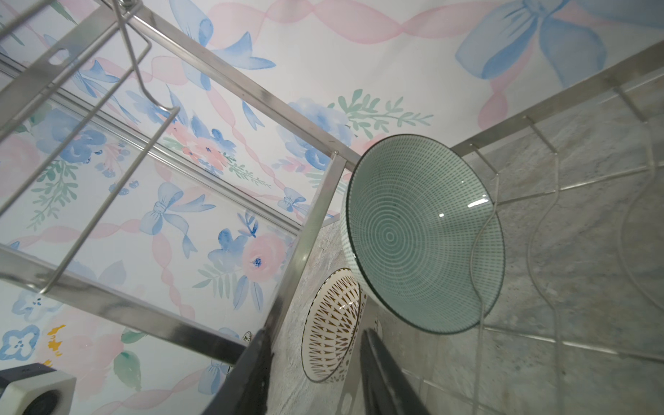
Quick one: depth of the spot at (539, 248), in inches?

Approx. 7 in.

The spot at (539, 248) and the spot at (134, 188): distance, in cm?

Approx. 81 cm.

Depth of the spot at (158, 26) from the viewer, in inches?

Approx. 6 in.

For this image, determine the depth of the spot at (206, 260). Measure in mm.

Approx. 659 mm.

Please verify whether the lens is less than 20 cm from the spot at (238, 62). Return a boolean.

False

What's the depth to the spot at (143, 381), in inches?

Approx. 21 in.

